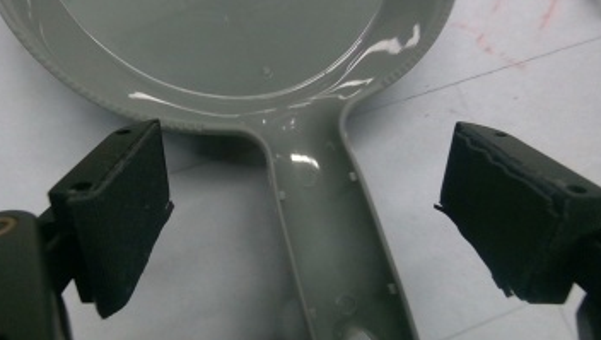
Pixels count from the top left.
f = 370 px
Q: Can you tell me which is farther away, the surface at (103, 289) or the surface at (540, 24)?
A: The surface at (540, 24).
Q: In this picture, how far from the camera is the surface at (243, 70)?
A: 14 cm.
Q: Is it the surface at (400, 101) or the surface at (96, 211) that's farther from the camera?
A: The surface at (400, 101).
